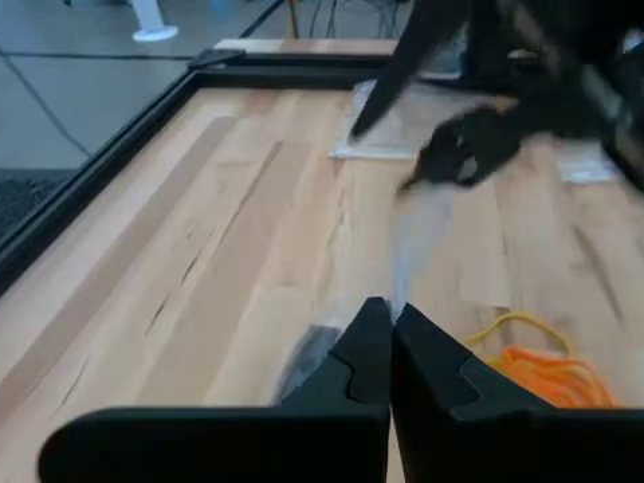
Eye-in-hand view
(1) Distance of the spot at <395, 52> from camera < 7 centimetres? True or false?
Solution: false
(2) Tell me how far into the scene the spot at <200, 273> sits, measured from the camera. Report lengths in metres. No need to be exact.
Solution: The spot at <200, 273> sits about 0.33 metres away.
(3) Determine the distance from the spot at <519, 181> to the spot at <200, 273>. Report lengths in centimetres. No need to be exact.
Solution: 28 centimetres
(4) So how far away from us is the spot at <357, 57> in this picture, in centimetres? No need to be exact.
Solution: 57 centimetres or so.
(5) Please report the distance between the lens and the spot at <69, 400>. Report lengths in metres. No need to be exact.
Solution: It's 0.26 metres away.
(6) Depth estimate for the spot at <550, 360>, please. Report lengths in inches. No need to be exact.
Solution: It's roughly 10 inches from the lens.
